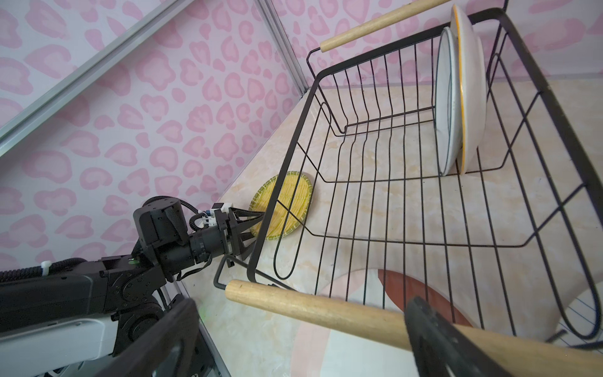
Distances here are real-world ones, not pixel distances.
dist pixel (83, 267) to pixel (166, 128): 16 inches
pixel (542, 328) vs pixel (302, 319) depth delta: 3 inches
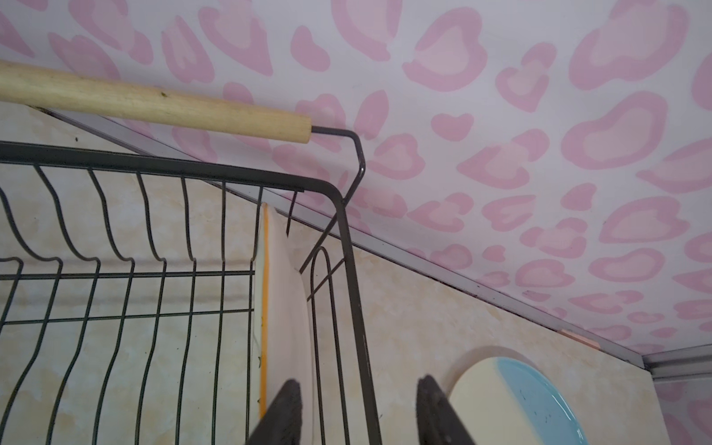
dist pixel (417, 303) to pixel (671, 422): 19 inches
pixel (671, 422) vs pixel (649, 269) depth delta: 4 inches
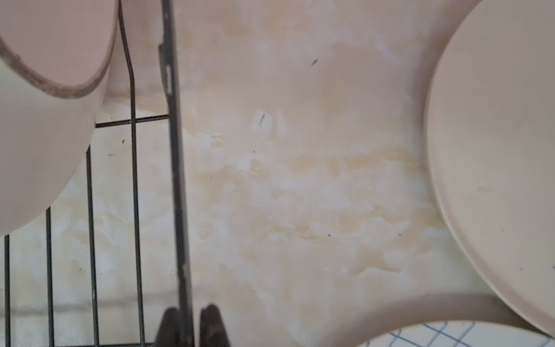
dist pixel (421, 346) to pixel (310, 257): 3 inches
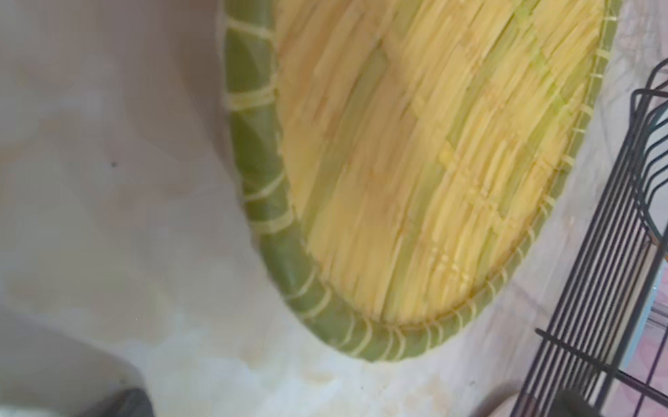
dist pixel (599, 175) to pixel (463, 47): 9 inches
